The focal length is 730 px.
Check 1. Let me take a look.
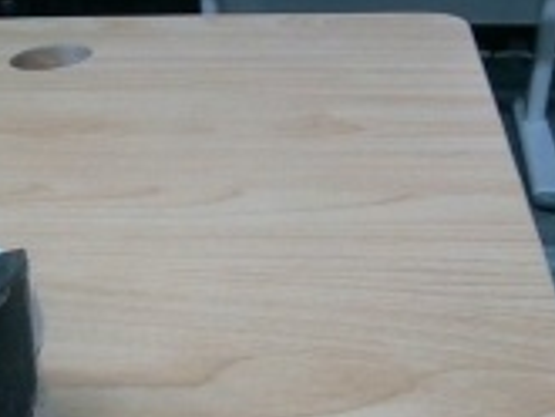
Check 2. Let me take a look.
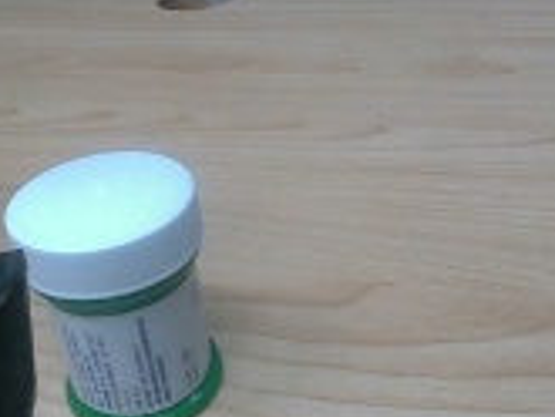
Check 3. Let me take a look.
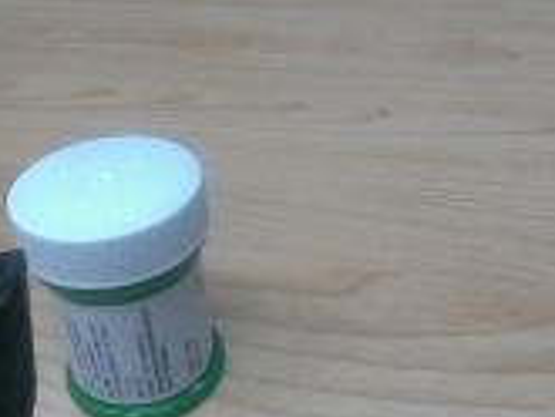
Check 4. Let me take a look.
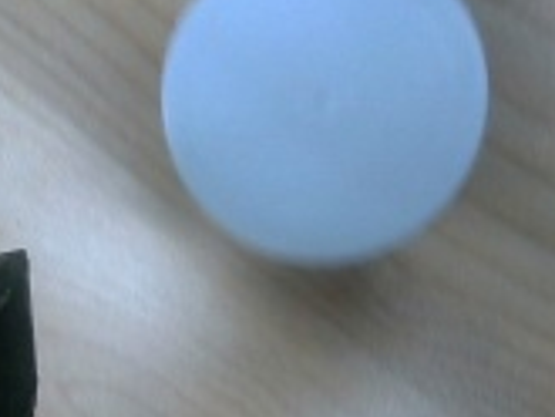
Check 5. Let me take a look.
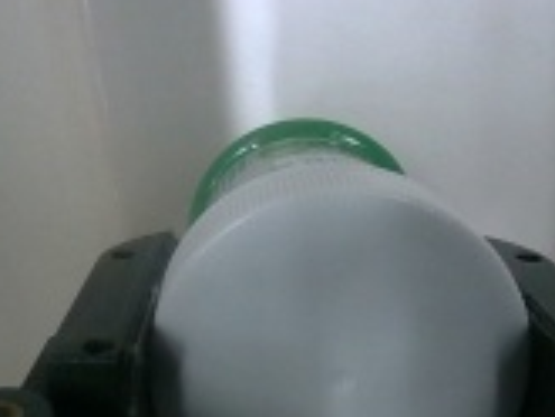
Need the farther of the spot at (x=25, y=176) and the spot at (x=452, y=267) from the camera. spot at (x=25, y=176)
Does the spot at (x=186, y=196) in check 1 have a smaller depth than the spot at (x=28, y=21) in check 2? yes
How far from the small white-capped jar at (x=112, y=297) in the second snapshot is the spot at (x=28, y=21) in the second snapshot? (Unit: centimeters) 34.6
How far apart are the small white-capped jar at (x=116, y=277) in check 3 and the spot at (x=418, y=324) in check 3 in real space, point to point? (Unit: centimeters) 8.5
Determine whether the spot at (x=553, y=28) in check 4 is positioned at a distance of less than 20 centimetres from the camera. yes
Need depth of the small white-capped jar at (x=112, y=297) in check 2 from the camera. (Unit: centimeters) 14.4
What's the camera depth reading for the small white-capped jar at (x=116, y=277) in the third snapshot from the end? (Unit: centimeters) 13.9
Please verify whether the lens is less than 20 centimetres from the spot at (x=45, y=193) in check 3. yes
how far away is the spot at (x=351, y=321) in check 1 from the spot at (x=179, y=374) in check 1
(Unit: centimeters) 5.4
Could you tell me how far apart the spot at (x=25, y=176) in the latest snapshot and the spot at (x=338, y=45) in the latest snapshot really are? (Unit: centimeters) 8.0
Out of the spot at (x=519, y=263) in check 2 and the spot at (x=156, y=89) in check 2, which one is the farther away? spot at (x=156, y=89) in check 2
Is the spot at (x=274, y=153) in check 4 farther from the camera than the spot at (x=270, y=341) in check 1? no
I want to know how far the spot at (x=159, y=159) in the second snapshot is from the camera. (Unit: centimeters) 16.6
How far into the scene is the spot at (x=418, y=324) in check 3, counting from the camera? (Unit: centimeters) 18.9
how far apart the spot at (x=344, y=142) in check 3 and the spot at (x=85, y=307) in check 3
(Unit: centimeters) 14.5
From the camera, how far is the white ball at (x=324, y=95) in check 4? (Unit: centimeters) 9.1
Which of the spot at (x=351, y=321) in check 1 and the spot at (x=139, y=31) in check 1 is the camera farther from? spot at (x=139, y=31) in check 1
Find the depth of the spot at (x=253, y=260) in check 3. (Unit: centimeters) 21.4
